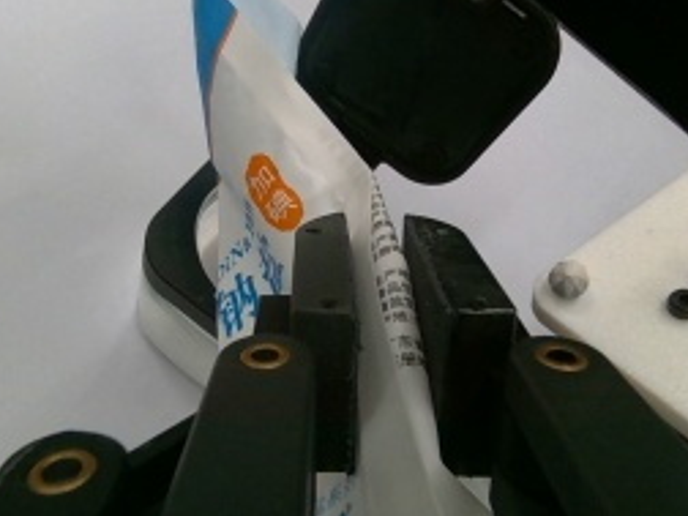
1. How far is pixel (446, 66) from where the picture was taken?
0.188 metres
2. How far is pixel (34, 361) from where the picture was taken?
0.232 metres
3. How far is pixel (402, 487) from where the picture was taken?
0.087 metres
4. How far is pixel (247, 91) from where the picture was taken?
0.146 metres
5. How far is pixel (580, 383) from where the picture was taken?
0.071 metres
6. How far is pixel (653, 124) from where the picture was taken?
0.432 metres
